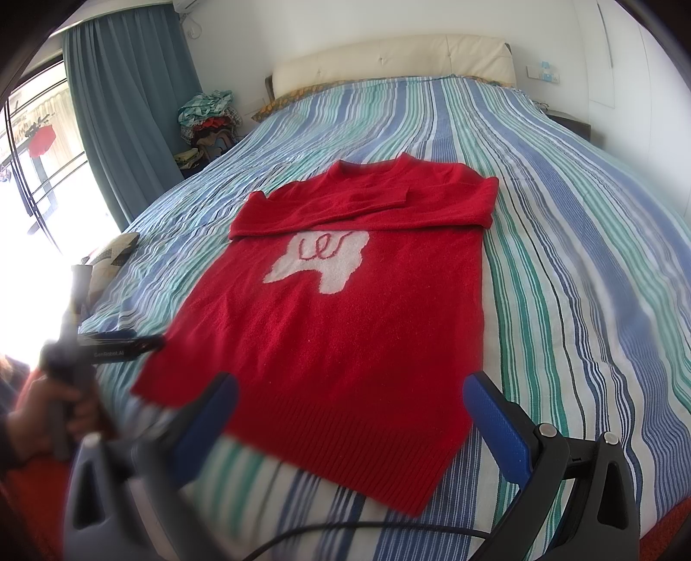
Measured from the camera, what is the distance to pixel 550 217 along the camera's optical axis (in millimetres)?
257

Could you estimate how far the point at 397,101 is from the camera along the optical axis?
3.508ft

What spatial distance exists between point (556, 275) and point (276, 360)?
10.25 inches

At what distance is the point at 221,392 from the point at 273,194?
1.425ft

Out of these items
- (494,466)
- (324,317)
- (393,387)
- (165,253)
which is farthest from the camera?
(165,253)

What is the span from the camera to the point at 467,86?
0.960 m

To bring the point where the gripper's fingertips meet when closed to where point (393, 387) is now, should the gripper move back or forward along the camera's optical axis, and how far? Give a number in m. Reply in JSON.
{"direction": "forward", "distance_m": 0.034}

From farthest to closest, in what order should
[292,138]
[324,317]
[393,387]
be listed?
1. [292,138]
2. [324,317]
3. [393,387]

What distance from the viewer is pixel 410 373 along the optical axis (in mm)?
169

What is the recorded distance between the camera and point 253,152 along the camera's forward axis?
1084 mm

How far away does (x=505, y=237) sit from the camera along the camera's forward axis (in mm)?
246

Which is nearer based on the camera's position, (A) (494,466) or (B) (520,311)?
(A) (494,466)

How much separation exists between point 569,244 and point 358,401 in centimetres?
27.5

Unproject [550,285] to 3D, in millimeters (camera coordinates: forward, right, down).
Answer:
(190, 180, -13)

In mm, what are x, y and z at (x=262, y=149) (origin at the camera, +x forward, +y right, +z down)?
(1098, -426, -734)

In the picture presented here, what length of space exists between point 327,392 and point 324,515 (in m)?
0.082

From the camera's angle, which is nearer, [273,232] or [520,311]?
[520,311]

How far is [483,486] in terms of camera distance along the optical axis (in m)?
0.105

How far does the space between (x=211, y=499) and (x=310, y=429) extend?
0.290ft

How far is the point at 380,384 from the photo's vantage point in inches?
6.57

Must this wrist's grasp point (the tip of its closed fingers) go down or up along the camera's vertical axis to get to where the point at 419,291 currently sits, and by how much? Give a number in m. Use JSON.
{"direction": "up", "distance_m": 0.043}

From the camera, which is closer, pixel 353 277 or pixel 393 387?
pixel 393 387

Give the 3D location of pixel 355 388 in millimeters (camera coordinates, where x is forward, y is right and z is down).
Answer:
(168, 4, 58)

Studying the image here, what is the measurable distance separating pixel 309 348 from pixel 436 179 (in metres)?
0.317

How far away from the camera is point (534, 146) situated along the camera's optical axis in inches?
16.95

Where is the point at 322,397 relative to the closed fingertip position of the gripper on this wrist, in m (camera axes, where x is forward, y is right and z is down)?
(0.039, -0.019, 0.029)

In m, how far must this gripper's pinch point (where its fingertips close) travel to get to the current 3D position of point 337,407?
0.044
